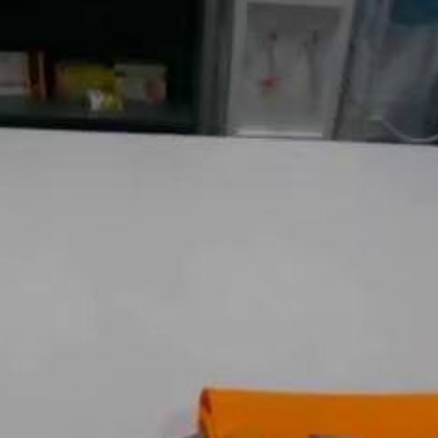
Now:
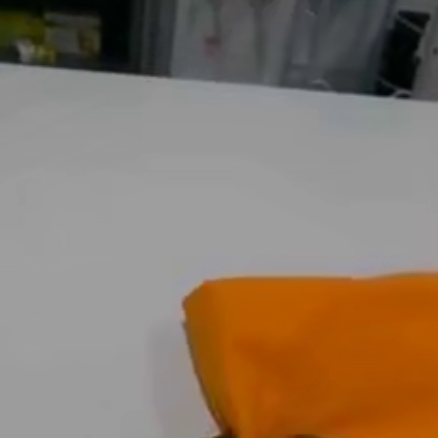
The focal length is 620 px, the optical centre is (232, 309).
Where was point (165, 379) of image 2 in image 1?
[61, 405]
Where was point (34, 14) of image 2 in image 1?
[106, 66]
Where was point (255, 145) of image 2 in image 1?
[224, 196]
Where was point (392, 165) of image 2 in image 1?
[353, 212]
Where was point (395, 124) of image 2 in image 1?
[375, 170]
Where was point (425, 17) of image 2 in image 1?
out of view
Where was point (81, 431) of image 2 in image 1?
out of view
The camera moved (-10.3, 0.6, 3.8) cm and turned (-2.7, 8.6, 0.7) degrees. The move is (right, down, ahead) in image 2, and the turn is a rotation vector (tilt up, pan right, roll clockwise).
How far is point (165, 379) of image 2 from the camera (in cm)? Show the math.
Match in image 1: (61, 405)
Lens distortion: small
Without the rotation = (61, 405) rotated by (2.7, -8.6, -0.7) degrees = (-42, 382)
Shift in x = -42 − 165 = -207 px
Pixels from centre = -42 − 232 = -274 px
Depth = (focal length × move right − pixels from centre × move ahead) ÷ shift = (620 × (-10.3) − (-274) × 3.8) ÷ (-207) = (-6386 − (-1041.2)) ÷ (-207) = -5344.8 ÷ (-207) = 25.8 cm
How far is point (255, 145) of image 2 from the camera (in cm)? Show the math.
Match in image 1: (224, 196)
Lens distortion: small
Without the rotation = (224, 196) rotated by (2.7, -8.6, -0.7) degrees = (128, 164)
Shift in x = 128 − 255 = -127 px
Pixels from centre = 128 − 232 = -104 px
Depth = (focal length × move right − pixels from centre × move ahead) ÷ shift = (620 × (-10.3) − (-104) × 3.8) ÷ (-127) = (-6386 − (-395.2)) ÷ (-127) = -5990.8 ÷ (-127) = 47.2 cm
